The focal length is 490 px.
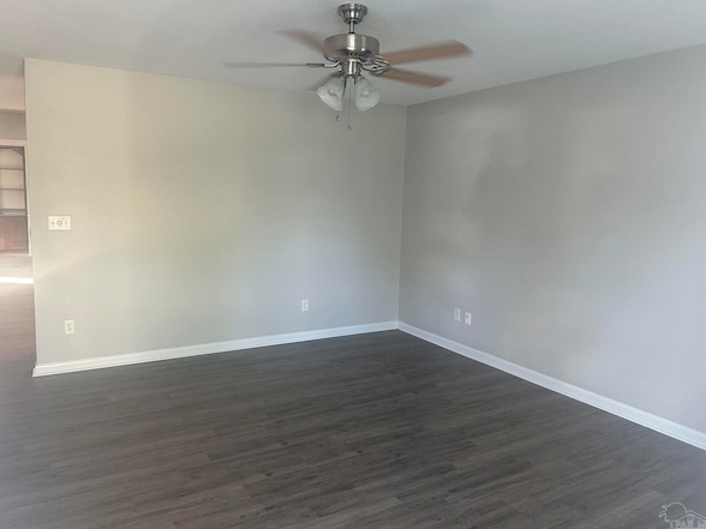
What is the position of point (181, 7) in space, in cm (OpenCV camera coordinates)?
(-91, -137, 257)

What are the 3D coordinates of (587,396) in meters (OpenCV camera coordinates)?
(1.77, 1.00, 3.78)

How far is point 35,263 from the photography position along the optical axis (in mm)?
3913

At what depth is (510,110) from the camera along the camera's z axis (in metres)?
4.25

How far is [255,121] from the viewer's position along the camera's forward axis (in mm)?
4632

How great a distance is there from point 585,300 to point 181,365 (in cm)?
339

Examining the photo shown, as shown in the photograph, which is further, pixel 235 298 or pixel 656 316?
pixel 235 298

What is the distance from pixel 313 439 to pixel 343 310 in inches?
94.6

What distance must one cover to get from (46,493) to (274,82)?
3.47 m

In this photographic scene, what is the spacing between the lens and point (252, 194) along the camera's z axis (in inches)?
186

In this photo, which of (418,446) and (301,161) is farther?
(301,161)

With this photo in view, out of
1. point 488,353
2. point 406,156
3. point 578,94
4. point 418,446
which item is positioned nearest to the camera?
point 418,446

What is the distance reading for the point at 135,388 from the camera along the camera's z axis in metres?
3.82

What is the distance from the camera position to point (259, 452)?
2.92 m

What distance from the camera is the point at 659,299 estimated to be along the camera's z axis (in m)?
3.31

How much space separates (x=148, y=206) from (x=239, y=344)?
1575 millimetres

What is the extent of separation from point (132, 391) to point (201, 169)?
6.53ft

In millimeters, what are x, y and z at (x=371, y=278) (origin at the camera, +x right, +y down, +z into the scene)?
(207, 161, 5541)

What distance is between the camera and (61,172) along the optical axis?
391 cm

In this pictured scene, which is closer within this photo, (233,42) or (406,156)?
(233,42)

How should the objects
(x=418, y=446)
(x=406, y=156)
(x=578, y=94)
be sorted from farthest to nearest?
(x=406, y=156) > (x=578, y=94) > (x=418, y=446)

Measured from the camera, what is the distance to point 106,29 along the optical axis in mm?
2968

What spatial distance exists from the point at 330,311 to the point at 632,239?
297cm
